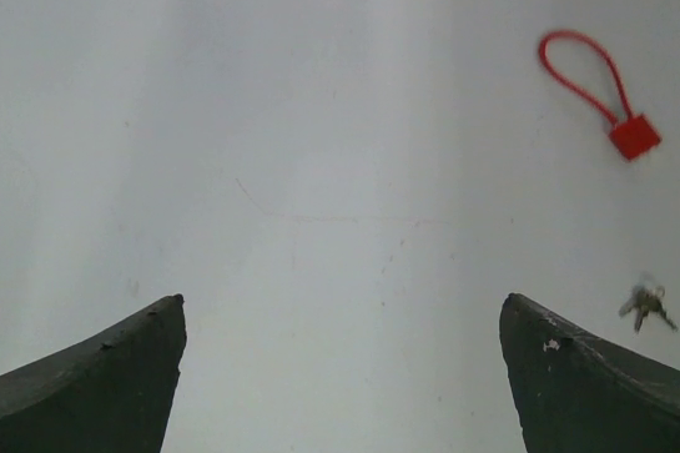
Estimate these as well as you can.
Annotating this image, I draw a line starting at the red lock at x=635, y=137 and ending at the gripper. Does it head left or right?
left

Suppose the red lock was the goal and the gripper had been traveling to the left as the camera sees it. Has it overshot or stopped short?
overshot

